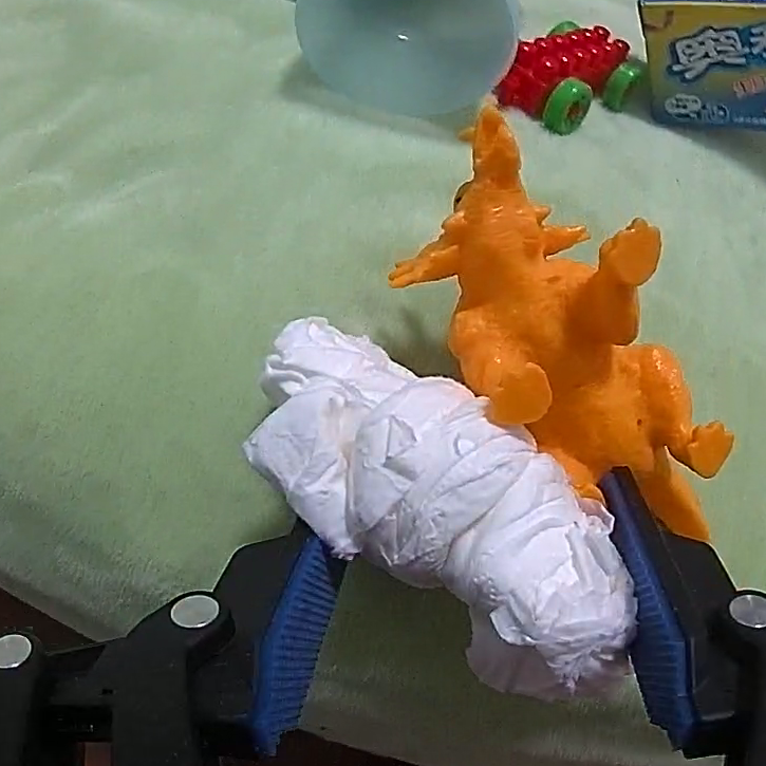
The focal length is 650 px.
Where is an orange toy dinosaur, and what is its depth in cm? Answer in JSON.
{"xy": [558, 334], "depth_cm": 10.6}
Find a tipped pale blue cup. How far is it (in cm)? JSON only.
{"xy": [409, 16], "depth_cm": 16.3}
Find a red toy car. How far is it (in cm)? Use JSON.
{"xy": [572, 68], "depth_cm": 20.5}
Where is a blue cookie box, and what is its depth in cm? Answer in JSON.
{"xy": [746, 48], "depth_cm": 20.7}
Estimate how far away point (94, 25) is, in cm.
17.3
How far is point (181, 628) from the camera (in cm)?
6.9
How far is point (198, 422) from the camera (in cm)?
12.9
